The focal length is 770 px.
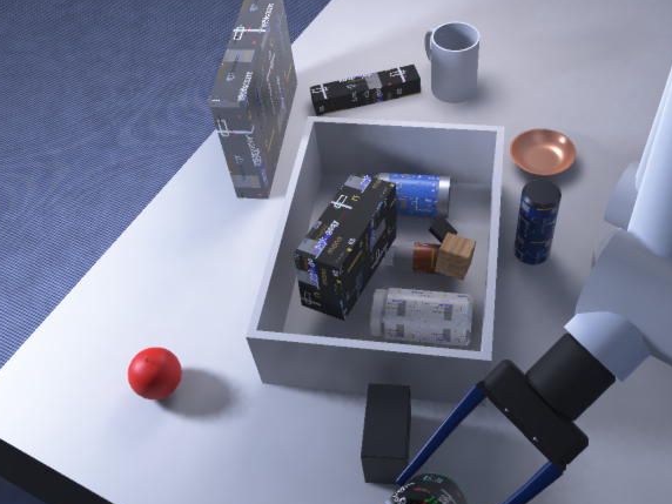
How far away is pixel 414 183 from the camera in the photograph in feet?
3.777

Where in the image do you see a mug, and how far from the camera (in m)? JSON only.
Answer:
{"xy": [454, 66], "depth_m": 1.286}

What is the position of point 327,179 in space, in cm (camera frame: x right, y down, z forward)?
(-1.4, -12.0, 126.2)

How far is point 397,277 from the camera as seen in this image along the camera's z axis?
3.693 ft

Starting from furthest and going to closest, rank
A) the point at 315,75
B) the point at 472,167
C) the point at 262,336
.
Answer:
the point at 315,75 → the point at 472,167 → the point at 262,336

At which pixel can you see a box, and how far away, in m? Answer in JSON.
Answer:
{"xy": [385, 432], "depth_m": 0.895}

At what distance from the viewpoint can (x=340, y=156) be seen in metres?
1.230

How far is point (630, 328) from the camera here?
0.631 meters

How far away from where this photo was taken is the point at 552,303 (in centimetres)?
107.5

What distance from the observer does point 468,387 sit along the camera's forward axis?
95.5 centimetres

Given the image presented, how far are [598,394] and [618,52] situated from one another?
3.068 feet

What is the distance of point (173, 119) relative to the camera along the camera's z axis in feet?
8.821

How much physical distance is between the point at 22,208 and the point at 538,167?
6.009 ft

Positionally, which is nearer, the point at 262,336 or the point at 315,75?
the point at 262,336

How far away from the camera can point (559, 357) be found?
2.151 ft

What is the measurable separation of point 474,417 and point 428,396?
2.53 inches

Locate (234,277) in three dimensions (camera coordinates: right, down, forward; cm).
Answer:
(-15.2, 3.9, 115.9)

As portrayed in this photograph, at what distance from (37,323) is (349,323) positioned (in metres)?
1.419

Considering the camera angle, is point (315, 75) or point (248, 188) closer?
point (248, 188)
